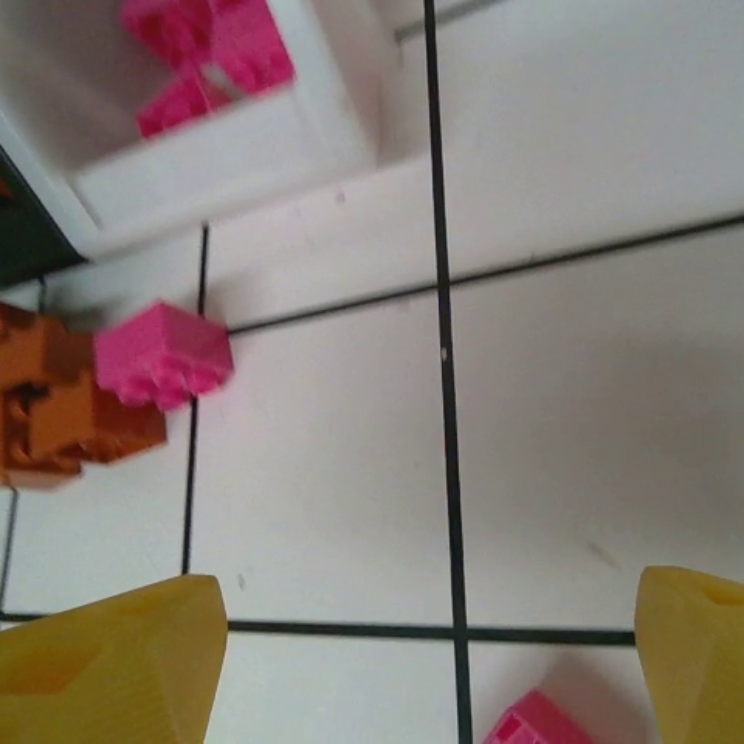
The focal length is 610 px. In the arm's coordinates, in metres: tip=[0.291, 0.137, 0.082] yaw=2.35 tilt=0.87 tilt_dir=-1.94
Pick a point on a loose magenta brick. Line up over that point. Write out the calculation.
Loose magenta brick: at (538, 723)
Where the gripper would land: (549, 590)
Offset right in the image ≈ -0.001 m
Offset up in the image ≈ -0.027 m
Image right, in the arm's axes = (cos(yaw), sin(yaw)) = (cos(2.35), sin(2.35)) = (-0.703, 0.711)
Image up, in the arm's axes = (-sin(yaw), cos(yaw)) = (-0.711, -0.703)
Move = offset right * image right + offset up * image up = -0.001 * (-0.703, 0.711) + (-0.027) * (-0.711, -0.703) = (0.020, 0.018) m
Goal = tip + move = (0.291, 0.137) + (0.020, 0.018) = (0.311, 0.155) m
Distance to move = sqrt(0.020^2 + 0.018^2) = 0.027 m
Lined up to begin with (within 0.02 m)? 0.027 >= 0.02, so no
